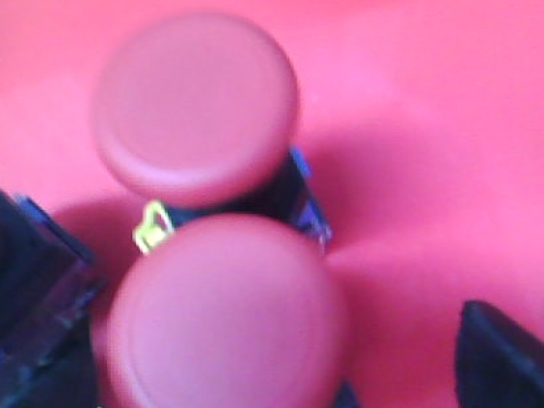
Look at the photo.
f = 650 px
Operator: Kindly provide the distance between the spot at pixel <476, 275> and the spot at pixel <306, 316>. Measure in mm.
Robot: roughly 92 mm
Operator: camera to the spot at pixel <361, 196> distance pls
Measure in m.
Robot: roughly 0.190 m
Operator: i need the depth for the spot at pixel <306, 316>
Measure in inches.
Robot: roughly 4.1 in
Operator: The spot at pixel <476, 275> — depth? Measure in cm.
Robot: roughly 18.0 cm
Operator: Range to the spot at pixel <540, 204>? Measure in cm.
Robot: roughly 18.5 cm
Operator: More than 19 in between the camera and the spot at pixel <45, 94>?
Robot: no
